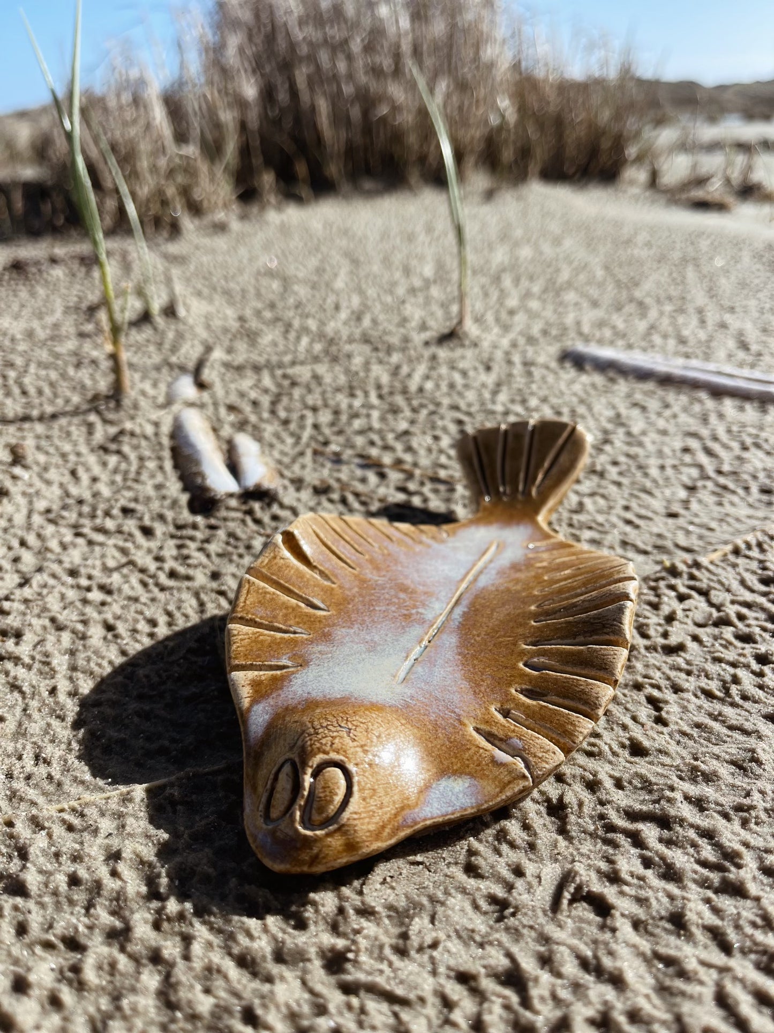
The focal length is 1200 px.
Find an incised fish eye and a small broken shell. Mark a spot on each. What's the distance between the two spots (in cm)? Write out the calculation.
Incised fish eye: pixel (326, 795), depth ≈ 20.5 cm
Small broken shell: pixel (200, 456), depth ≈ 32.5 cm
Gap across the image ≈ 7.5 cm
Depth gap = 32.5 − 20.5 = 12.0 cm
Distance = √(gap across the image² + depth gap²) = √(7.5² + 12.0²) = 14.2 cm
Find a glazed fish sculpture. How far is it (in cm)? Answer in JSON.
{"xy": [421, 659], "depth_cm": 23.1}
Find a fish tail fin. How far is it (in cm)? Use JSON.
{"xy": [523, 464], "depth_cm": 29.0}
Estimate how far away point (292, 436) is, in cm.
34.6
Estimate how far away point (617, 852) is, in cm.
21.6
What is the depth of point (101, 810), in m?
0.225
